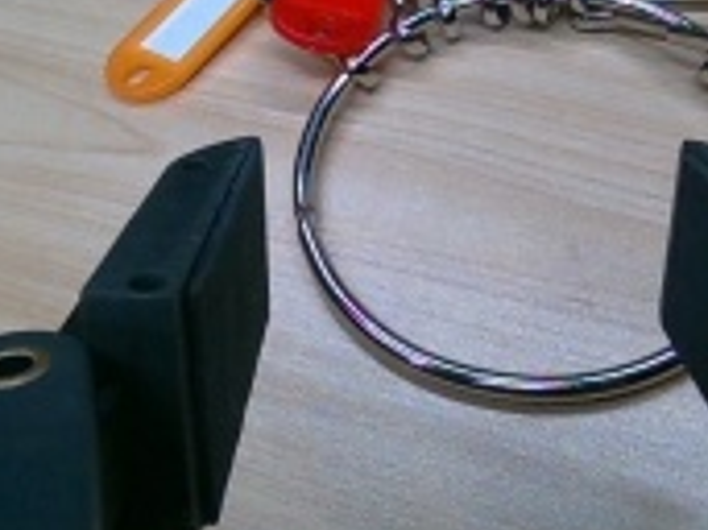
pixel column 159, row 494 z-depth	7.8 cm
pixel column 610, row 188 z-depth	15.4 cm
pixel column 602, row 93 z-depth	16.7 cm
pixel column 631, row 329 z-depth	13.8 cm
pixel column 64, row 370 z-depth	7.0 cm
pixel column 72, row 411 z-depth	6.5 cm
